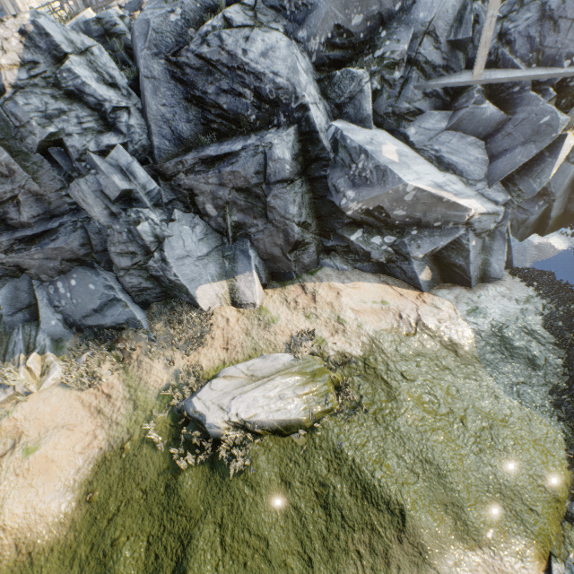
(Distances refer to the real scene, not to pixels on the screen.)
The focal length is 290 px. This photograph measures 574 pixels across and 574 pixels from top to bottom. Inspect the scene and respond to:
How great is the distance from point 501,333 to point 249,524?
8894 millimetres

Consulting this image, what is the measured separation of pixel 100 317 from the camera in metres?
9.36

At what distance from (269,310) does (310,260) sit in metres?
2.45

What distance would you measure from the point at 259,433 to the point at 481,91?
1266 centimetres

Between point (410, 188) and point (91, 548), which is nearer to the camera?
point (91, 548)

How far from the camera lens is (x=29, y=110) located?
288 inches

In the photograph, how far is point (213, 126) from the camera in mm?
8953

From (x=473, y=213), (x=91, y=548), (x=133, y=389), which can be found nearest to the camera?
(x=91, y=548)

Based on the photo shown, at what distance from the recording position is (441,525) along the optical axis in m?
5.83

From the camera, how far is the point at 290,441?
682 centimetres

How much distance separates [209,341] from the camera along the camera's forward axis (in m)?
8.88

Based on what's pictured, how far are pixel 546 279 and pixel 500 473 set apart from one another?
8.53 m

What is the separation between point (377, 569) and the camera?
547 centimetres

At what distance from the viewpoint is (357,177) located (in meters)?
9.09

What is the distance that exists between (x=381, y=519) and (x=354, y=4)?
43.7 feet

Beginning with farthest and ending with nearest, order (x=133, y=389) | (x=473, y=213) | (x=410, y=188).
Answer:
(x=473, y=213) > (x=410, y=188) > (x=133, y=389)

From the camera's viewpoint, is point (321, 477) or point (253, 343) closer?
point (321, 477)

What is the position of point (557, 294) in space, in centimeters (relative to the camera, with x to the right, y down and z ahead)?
(1025, 29, 1088)

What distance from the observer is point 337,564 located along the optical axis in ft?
18.1

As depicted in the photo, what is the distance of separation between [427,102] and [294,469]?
12486mm

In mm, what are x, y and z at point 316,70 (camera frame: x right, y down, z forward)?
(934, -6940, 9195)

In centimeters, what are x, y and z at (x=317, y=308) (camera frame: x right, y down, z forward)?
(99, 73, 948)

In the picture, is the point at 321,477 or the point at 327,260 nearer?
the point at 321,477
